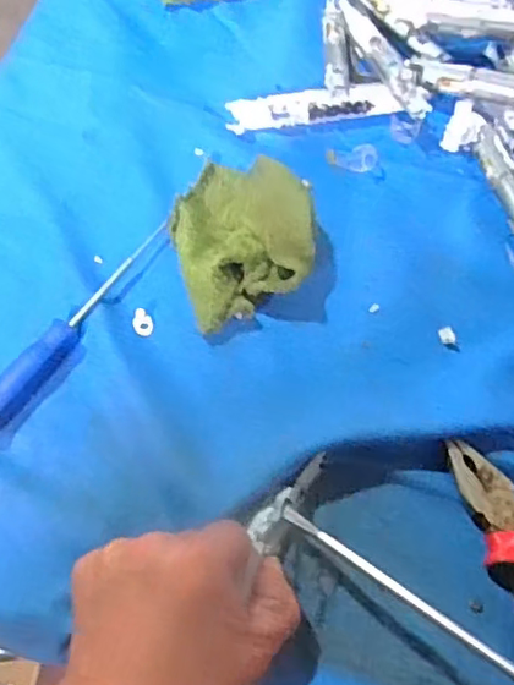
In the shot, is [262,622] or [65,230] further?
[65,230]

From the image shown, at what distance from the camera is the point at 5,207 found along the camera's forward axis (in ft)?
1.586

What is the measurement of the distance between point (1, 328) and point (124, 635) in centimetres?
21.2

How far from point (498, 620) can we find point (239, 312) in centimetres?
21.8

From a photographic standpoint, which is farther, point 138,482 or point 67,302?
point 67,302

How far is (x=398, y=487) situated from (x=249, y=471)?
8.3 centimetres

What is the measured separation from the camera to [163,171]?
1.656 feet

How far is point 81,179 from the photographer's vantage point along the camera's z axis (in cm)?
49.8

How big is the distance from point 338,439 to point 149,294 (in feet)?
0.490

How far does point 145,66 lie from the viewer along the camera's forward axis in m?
0.566

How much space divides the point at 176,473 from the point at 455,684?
0.170 meters

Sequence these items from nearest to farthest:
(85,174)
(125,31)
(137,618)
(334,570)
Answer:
(137,618) → (334,570) → (85,174) → (125,31)

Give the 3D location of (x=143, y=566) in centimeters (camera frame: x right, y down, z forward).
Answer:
(-5.0, 9.8, 32.0)

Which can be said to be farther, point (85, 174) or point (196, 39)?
point (196, 39)

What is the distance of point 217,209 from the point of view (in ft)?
1.602

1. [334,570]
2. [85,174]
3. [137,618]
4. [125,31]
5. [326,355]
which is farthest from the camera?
[125,31]

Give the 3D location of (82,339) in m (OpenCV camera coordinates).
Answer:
(-0.104, -0.002, 0.434)

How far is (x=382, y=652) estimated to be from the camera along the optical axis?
360 mm

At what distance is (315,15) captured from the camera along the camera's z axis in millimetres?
591

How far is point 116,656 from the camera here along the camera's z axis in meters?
0.308

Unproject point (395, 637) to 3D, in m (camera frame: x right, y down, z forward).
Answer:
(0.068, 0.144, 0.362)

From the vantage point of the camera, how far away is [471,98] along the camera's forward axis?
1.751ft

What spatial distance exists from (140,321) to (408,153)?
0.230 m
